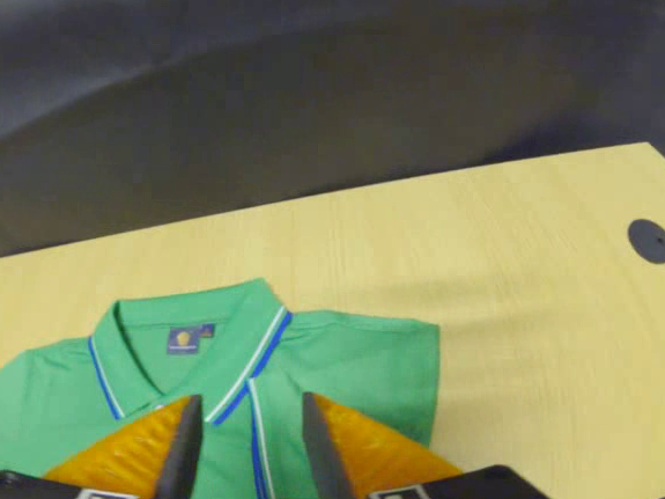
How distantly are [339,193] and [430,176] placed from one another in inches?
3.93

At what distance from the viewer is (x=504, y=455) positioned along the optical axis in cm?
18.0

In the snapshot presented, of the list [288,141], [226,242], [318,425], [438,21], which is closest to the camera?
[318,425]

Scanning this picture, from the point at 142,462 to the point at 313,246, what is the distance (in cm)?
26.5

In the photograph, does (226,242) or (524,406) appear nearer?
(524,406)

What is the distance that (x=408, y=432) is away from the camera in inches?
7.96

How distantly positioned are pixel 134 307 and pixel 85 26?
28.3 cm

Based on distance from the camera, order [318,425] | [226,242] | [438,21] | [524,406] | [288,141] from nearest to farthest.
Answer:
[318,425] < [524,406] < [438,21] < [288,141] < [226,242]

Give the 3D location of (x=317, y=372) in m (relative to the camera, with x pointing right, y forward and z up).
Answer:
(-0.007, 0.242, -0.095)

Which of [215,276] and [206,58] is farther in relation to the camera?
[215,276]

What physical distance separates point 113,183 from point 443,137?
0.34m

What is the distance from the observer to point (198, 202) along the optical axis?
36.7cm

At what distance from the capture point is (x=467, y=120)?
31.9cm

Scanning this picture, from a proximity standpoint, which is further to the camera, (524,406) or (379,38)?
(379,38)

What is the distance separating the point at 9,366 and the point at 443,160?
1.681ft

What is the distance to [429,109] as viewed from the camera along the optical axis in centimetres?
30.5

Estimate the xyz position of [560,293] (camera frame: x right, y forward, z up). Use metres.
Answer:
(0.185, 0.254, -0.039)

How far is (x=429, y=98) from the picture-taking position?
0.29 m

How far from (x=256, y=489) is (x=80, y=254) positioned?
367 mm

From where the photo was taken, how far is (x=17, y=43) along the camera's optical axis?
6.95 inches

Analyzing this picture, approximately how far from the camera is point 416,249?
0.31m

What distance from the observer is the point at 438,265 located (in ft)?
0.97

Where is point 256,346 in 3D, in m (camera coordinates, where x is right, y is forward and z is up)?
(-0.053, 0.259, -0.081)
